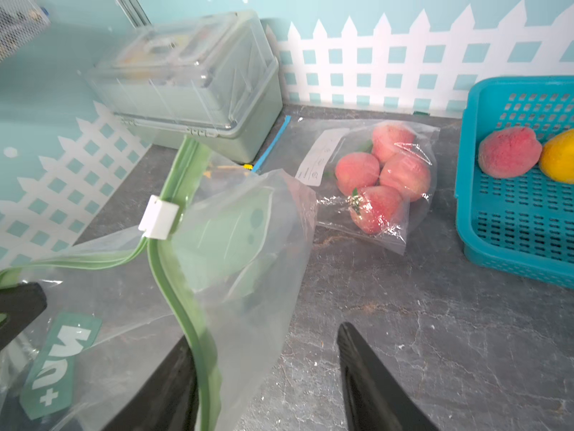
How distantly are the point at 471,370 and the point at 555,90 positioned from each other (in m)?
0.359

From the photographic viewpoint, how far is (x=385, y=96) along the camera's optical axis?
0.552 meters

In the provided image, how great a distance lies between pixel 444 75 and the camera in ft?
1.551

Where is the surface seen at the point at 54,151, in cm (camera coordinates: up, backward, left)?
(14.5, -54.5, 56.9)

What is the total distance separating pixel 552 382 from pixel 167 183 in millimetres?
427

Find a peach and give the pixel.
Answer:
(509, 151)

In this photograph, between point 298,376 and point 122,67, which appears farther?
point 122,67

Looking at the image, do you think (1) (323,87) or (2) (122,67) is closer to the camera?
(2) (122,67)

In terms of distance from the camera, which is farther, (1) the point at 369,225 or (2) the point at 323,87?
(2) the point at 323,87

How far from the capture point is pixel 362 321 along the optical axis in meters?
0.354

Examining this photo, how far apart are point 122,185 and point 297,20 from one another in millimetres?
580

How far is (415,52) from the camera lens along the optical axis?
0.462 metres

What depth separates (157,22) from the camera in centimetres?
62.5

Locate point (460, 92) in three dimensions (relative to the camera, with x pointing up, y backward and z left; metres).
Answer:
(0.222, -0.486, -0.334)

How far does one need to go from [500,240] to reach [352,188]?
0.694ft

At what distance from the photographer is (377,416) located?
6.6 cm

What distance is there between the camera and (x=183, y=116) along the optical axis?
1.571 feet

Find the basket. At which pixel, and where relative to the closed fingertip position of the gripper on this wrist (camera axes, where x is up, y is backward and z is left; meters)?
(462,167), offset (0.104, -0.219, -0.223)

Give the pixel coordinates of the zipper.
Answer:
(170, 295)

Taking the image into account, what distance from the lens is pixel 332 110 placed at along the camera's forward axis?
0.575 m
